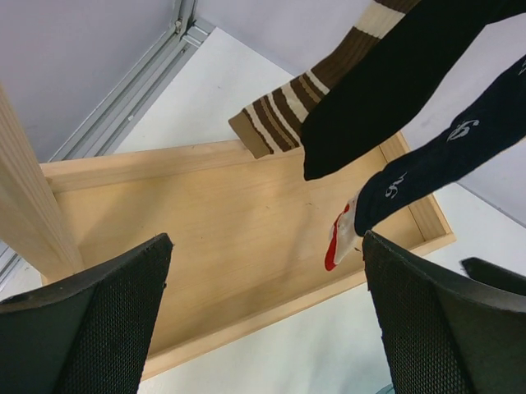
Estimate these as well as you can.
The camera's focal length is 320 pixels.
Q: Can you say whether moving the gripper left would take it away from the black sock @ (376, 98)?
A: Yep.
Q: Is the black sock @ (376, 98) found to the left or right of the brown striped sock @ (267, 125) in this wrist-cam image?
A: Right.
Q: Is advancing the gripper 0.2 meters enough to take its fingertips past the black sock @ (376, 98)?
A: Yep.
